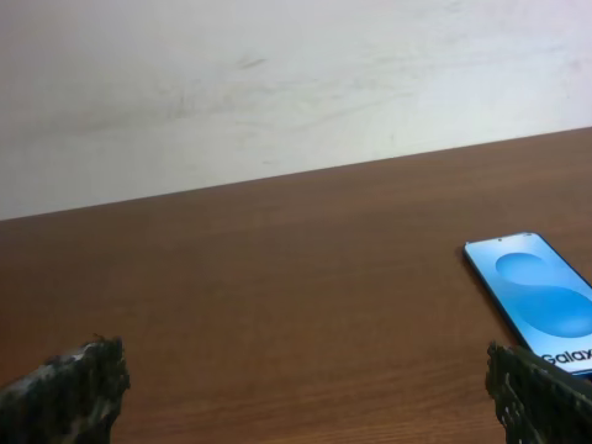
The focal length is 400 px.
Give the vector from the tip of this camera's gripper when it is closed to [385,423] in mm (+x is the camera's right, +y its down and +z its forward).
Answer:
(54, 97, 160)

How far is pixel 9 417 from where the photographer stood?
0.068 m

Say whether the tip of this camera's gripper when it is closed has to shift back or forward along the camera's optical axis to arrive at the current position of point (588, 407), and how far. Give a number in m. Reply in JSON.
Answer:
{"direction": "back", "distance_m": 0.031}

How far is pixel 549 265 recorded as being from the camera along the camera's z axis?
1.106 ft

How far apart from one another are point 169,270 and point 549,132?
0.586 metres

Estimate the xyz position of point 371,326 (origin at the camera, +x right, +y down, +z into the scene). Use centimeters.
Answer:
(6.3, 8.7, 33.0)

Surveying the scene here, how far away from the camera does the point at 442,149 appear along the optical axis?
614mm

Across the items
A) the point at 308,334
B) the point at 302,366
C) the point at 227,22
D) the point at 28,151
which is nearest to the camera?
the point at 302,366

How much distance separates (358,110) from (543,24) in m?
0.273

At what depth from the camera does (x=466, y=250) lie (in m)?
0.379

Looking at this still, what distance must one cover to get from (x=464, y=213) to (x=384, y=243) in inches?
4.13

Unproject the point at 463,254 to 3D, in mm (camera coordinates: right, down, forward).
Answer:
(165, 32, 387)

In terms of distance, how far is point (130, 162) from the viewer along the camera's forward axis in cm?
63.2

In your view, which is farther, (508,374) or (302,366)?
(302,366)

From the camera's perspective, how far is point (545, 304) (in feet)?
0.994

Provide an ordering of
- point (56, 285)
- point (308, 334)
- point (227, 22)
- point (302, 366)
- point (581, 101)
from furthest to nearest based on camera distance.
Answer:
1. point (581, 101)
2. point (227, 22)
3. point (56, 285)
4. point (308, 334)
5. point (302, 366)

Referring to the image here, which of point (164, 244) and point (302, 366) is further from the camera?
point (164, 244)

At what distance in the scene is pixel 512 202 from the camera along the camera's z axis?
0.450m

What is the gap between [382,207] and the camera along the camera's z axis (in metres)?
0.492

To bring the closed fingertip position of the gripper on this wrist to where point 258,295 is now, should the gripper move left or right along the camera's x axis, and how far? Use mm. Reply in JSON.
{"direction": "left", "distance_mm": 40}

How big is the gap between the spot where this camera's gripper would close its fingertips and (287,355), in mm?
236

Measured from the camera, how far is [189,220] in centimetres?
56.0

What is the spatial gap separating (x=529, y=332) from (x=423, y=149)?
0.384 m

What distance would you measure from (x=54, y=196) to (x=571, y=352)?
0.714 metres

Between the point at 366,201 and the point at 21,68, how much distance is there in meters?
0.509

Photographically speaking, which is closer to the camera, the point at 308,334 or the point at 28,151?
the point at 308,334

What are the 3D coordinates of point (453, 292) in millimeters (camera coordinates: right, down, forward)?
(138, 62, 345)
